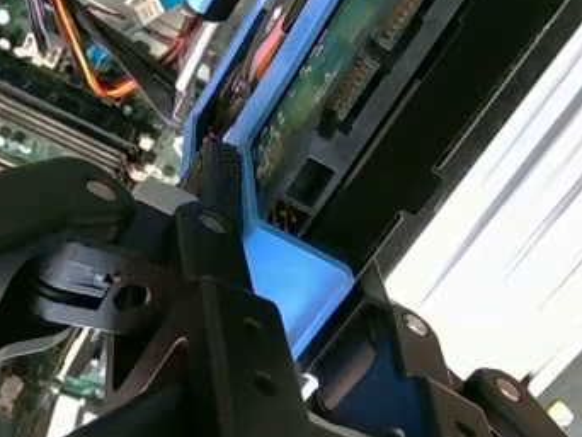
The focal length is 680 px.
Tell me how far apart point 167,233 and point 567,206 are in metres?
0.41

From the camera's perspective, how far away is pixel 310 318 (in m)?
0.13

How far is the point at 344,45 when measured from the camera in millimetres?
132

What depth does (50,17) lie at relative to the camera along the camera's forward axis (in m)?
0.31

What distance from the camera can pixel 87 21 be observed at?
310mm

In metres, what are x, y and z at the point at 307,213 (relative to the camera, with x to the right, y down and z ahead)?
(0.003, -0.001, 0.138)

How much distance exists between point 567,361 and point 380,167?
1.492ft

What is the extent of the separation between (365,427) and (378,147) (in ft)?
0.17

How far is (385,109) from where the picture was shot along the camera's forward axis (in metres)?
0.13

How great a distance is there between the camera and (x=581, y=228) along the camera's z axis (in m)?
0.47

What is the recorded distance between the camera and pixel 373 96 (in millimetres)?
129

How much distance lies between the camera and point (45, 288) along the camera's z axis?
3.90 inches

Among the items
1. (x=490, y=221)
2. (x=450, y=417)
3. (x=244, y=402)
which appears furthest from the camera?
(x=490, y=221)

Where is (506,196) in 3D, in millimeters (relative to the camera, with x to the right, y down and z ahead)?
(140, -14, 457)

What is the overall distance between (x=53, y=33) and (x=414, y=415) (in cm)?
29.3

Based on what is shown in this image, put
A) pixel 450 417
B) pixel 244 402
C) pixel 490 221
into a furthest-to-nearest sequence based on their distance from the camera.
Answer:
pixel 490 221
pixel 450 417
pixel 244 402

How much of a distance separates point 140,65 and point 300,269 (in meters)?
0.22

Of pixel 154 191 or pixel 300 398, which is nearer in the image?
pixel 300 398

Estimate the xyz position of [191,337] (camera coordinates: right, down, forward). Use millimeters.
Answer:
(-13, 16, 87)

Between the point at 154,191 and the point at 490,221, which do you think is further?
the point at 490,221

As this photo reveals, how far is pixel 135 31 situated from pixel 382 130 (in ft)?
0.75

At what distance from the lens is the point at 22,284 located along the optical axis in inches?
3.86

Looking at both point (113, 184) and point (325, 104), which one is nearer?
point (113, 184)
